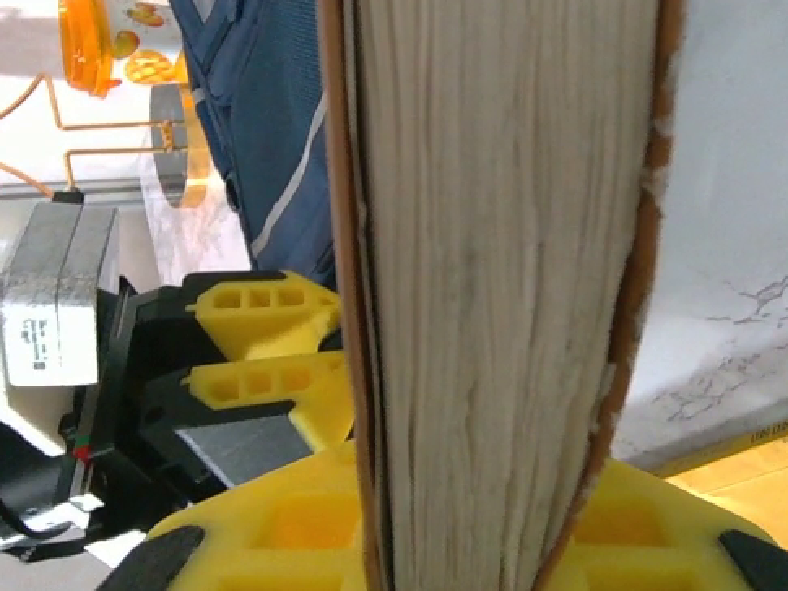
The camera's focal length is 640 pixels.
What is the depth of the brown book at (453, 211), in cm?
5.9
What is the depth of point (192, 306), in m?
0.243
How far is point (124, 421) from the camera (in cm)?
20.7
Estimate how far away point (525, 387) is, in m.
0.061
